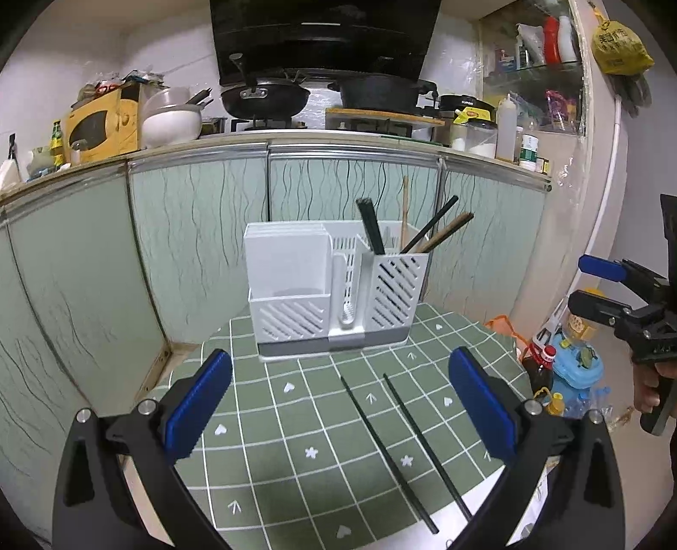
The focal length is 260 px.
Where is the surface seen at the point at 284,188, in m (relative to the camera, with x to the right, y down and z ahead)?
(-0.137, -0.218, 0.632)

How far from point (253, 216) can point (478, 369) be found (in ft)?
2.168

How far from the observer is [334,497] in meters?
0.194

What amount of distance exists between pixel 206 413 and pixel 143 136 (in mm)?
810

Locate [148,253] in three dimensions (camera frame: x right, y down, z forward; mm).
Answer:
(-598, -69, 671)

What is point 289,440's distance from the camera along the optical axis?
9.95 inches

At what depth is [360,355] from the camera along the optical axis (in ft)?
1.264

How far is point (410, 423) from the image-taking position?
0.278m

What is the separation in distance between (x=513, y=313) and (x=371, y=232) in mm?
896

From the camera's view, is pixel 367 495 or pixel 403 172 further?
pixel 403 172

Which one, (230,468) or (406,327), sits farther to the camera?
(406,327)

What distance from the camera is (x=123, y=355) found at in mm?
565

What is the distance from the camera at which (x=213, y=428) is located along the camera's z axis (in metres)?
0.250

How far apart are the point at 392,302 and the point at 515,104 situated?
32.60 inches

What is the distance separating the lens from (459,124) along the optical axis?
69.3 cm

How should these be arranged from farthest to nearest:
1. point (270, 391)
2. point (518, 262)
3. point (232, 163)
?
point (518, 262) > point (232, 163) > point (270, 391)

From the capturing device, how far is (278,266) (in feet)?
1.055
